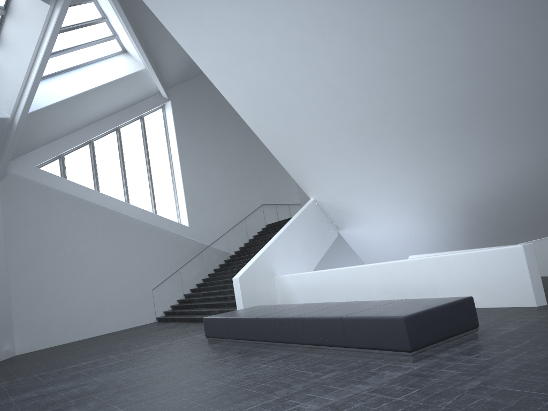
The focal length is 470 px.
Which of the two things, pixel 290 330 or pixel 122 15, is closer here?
pixel 290 330

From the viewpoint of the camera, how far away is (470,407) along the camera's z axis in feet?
13.2

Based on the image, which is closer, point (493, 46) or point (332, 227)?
point (493, 46)

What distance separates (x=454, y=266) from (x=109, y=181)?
14.2 metres

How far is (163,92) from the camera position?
67.8ft

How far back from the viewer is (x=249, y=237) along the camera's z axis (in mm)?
23805

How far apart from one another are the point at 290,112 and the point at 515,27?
692 centimetres

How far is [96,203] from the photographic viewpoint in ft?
58.4

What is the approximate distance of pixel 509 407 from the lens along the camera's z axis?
3890mm

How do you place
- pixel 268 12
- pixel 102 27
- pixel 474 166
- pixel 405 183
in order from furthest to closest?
pixel 102 27, pixel 405 183, pixel 474 166, pixel 268 12

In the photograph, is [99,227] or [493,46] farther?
[99,227]

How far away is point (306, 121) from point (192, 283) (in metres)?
10.0

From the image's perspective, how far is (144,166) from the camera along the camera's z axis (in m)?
20.6

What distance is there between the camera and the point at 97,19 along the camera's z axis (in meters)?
15.8

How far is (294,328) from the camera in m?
7.73

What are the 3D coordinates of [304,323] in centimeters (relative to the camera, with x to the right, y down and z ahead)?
(49, 186, 749)

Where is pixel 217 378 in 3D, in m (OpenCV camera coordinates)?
(-0.81, 2.47, 6.80)

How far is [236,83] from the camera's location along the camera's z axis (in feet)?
45.3

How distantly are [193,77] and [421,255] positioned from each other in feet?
50.0

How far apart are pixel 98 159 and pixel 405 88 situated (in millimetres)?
13185

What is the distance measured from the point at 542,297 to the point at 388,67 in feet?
17.4

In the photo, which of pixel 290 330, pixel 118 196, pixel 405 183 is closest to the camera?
pixel 290 330

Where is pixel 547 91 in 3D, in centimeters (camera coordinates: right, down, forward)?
(479, -200, 830)
